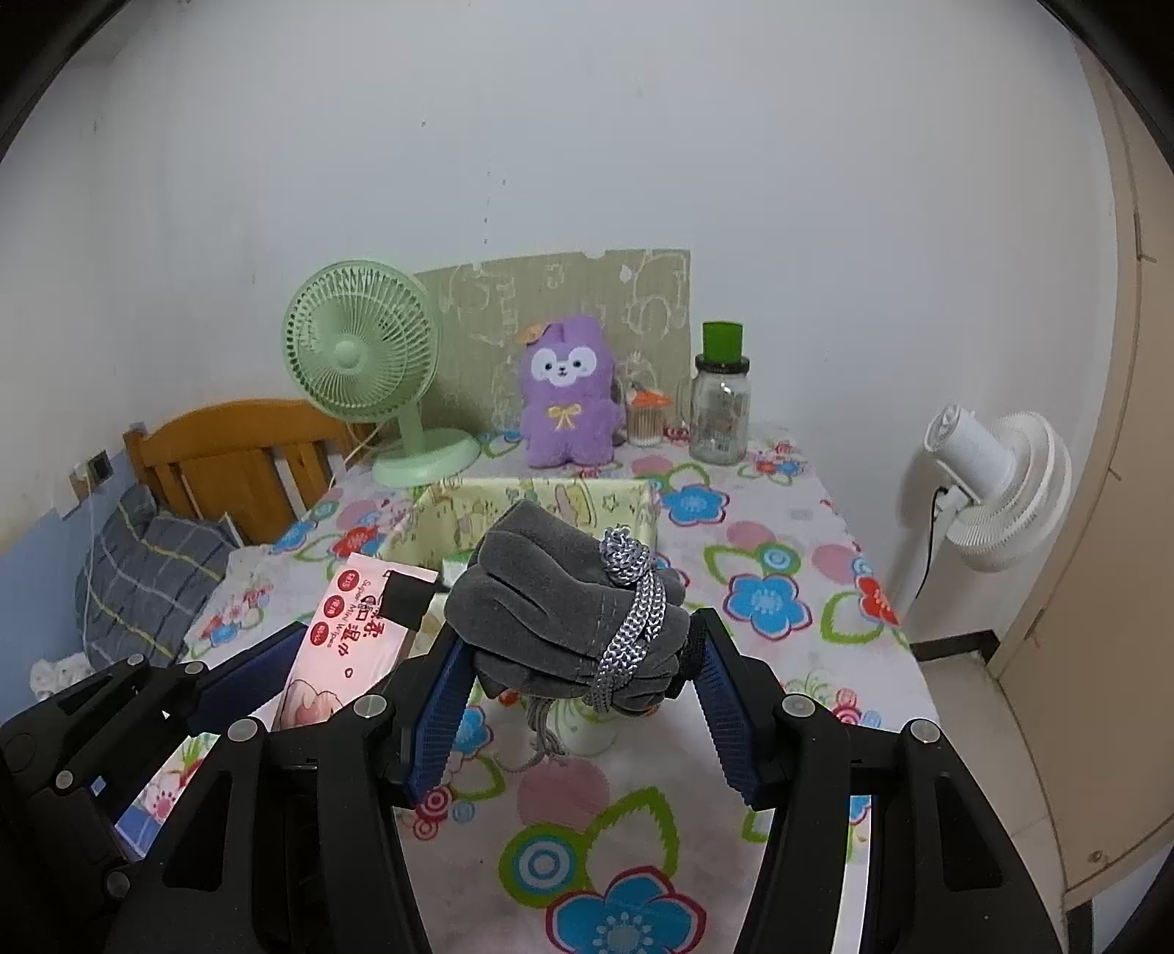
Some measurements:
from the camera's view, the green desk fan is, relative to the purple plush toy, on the left.
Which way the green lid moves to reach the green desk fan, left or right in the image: left.
